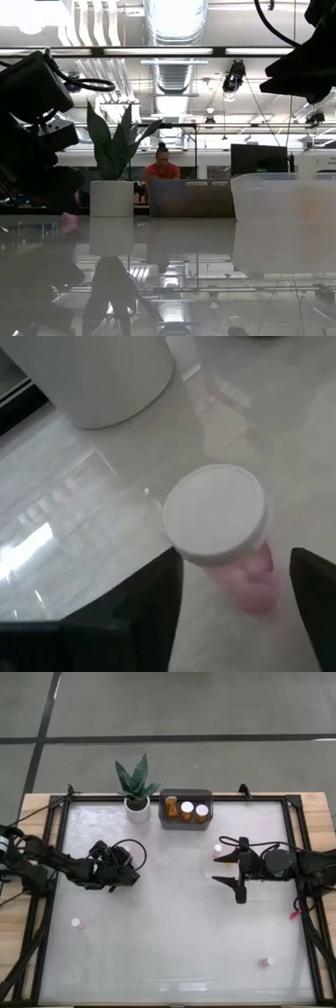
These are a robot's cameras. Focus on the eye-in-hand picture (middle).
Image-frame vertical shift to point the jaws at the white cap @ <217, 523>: up
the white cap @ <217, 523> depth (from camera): 3.0 inches
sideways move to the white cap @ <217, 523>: left: 0.3 inches
